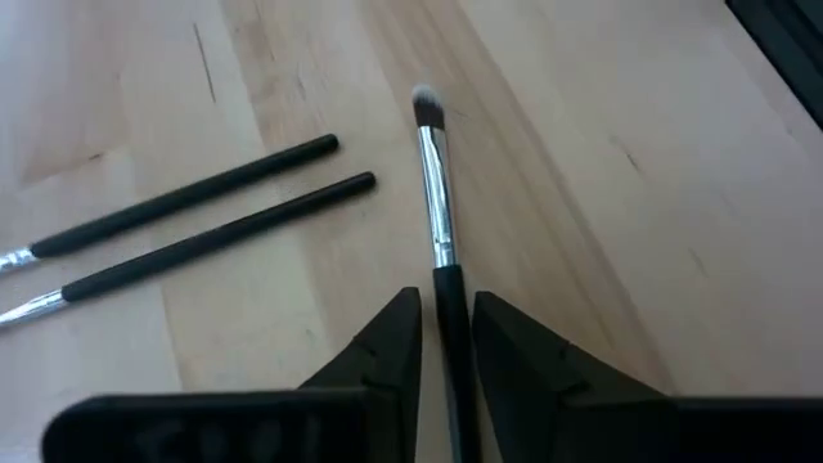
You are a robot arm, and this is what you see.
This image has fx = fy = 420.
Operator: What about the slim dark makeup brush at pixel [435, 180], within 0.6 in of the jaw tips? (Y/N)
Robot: N.
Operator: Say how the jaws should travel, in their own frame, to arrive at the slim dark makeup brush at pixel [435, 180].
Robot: 0.2 in left, then 1.2 in up, then 0.8 in forward.
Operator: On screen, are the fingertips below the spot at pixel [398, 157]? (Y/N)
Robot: Y.
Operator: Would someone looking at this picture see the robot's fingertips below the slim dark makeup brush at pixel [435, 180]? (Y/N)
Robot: Y.
